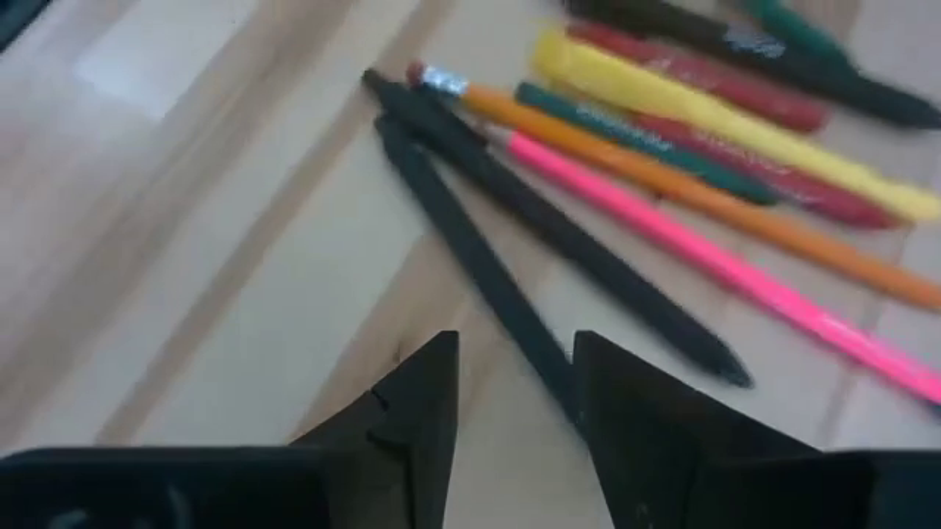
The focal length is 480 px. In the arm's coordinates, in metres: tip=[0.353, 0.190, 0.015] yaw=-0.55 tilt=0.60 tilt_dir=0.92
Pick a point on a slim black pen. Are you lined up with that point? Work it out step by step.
Slim black pen: pixel (750, 49)
Spot straight below the gripper: (503, 355)
Gap right in the image ≈ 0.082 m
Gap up in the image ≈ 0.100 m
Image right, in the arm's axes = (cos(yaw), sin(yaw)) = (cos(-0.55), sin(-0.55)) = (0.853, -0.523)
Image up, in the arm's axes = (-sin(yaw), cos(yaw)) = (0.523, 0.853)
Move = gap right × image right + gap up × image up = 0.082 × (0.853, -0.523) + 0.100 × (0.523, 0.853) = (0.122, 0.042) m
New position = tip + move = (0.353, 0.190) + (0.122, 0.042) = (0.475, 0.232) m
Length of the move = √(0.122² + 0.042²) = 0.129 m
Lined up (within 0.02 m)? 0.129 ≥ 0.02, so no
